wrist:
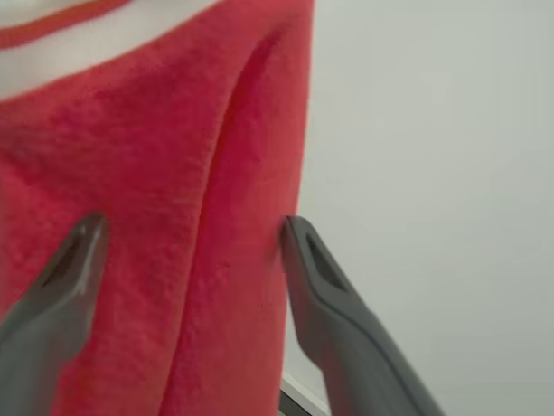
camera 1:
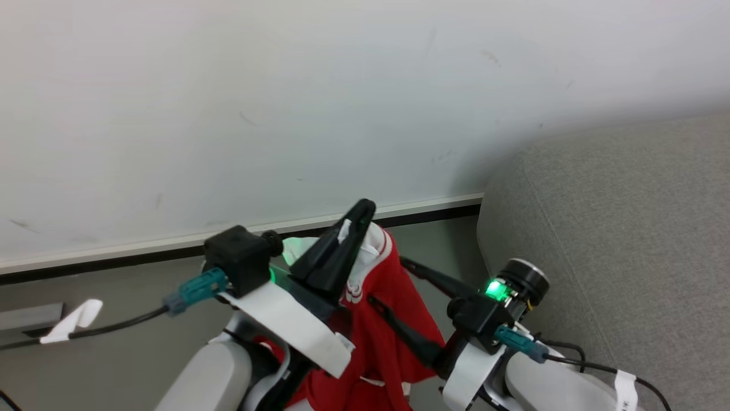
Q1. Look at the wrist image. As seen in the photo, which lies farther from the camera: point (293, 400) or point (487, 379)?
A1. Point (293, 400).

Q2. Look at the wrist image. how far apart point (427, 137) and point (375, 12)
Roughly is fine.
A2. Approximately 15 centimeters.

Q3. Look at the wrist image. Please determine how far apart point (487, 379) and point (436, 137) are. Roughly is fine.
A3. Approximately 29 centimeters.

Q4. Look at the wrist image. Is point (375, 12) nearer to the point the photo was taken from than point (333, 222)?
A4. Yes.

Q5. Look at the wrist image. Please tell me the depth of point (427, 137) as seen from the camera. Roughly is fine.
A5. Approximately 52 centimeters.

